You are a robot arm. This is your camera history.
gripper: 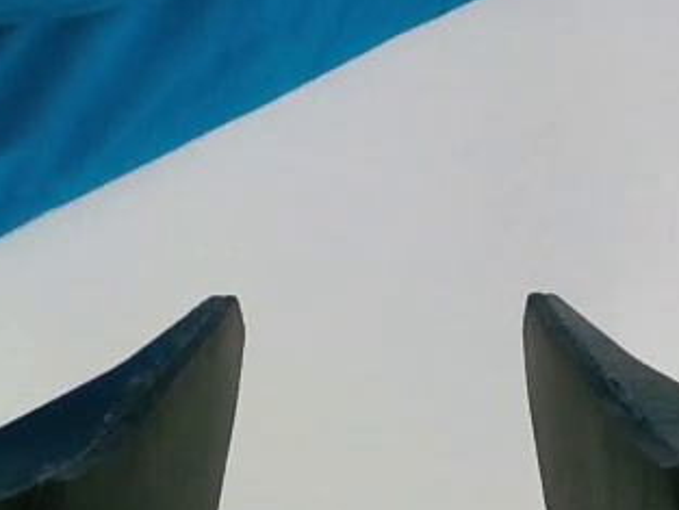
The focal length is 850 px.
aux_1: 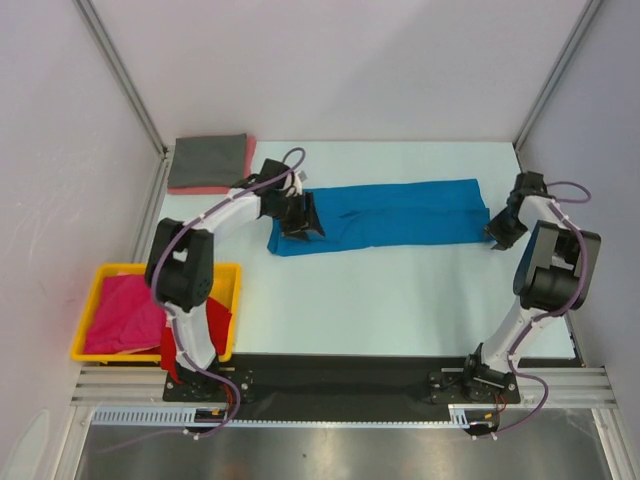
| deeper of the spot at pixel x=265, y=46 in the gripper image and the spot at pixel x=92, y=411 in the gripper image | The spot at pixel x=265, y=46 in the gripper image |
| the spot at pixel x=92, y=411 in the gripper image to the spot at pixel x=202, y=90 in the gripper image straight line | 5 inches |
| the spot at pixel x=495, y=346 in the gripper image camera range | 13 inches |
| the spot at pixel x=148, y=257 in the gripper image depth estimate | 9 inches |
